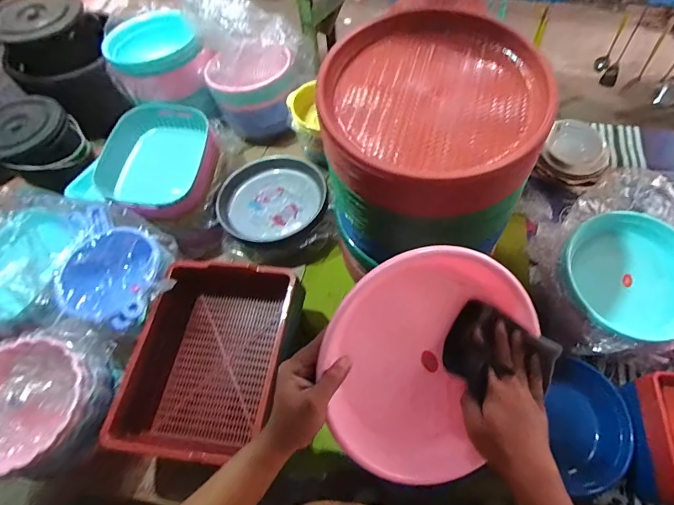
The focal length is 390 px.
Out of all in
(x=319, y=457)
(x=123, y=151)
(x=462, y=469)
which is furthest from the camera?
(x=319, y=457)

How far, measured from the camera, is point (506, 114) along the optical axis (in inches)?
23.89

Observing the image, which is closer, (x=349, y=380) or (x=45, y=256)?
(x=349, y=380)

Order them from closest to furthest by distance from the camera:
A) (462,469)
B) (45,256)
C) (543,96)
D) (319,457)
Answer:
(462,469) < (543,96) < (45,256) < (319,457)

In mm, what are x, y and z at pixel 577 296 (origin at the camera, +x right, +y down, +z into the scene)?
(486, 90, 726)

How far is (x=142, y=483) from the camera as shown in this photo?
86.5 cm

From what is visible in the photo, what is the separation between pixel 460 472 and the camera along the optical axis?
46.8cm

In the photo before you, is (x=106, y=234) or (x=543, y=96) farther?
(x=106, y=234)

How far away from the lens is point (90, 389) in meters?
0.767

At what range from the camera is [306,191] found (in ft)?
3.510

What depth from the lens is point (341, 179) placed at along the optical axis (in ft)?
2.224

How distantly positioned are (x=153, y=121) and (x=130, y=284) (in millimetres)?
487

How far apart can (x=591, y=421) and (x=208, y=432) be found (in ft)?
2.605

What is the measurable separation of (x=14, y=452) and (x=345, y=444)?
0.663 metres

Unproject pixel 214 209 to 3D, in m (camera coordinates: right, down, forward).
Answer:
(-0.316, -0.115, 1.067)

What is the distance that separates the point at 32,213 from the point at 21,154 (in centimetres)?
68.9

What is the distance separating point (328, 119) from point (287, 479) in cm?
110.7

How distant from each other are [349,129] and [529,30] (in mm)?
1339

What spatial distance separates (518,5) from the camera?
1443mm

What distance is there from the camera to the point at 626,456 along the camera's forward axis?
0.676 metres

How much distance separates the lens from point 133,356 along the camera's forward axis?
2.756 ft

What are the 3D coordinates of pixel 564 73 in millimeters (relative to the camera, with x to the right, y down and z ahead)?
(1338, -1052, 2125)

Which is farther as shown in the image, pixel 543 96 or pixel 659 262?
pixel 659 262
